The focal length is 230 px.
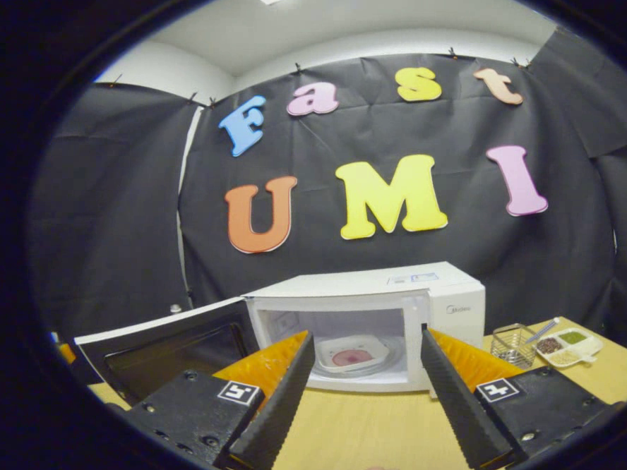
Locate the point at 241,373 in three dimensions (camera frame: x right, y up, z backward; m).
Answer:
(-0.042, -0.078, -0.091)

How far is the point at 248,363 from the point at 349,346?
0.413 meters

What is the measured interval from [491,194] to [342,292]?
23.58 inches

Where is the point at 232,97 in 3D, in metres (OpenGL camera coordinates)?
(-0.483, 0.834, -0.951)

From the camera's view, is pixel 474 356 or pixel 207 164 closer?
pixel 474 356

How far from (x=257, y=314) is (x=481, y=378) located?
0.394 metres

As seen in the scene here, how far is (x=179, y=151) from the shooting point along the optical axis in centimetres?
84.6

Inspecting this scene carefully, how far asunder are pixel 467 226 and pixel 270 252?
2.187 ft

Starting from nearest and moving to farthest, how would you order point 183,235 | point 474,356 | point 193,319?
point 474,356 → point 193,319 → point 183,235

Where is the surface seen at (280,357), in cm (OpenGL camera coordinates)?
(-2.3, -7.9, -11.3)

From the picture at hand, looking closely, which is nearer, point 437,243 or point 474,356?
point 474,356

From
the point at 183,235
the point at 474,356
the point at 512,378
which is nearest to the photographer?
the point at 512,378

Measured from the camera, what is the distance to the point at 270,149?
845 mm

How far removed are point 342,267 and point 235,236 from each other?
1.384 feet

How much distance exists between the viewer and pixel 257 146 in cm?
86.2

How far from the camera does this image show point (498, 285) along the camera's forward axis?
49.6 centimetres

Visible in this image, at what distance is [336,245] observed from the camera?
0.729 metres

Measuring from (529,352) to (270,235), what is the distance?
2.882 ft

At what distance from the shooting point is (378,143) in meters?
0.714

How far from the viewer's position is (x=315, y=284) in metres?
0.500

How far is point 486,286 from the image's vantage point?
1.687ft

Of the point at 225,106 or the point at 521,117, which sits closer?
the point at 521,117

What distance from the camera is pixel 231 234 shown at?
32.72 inches
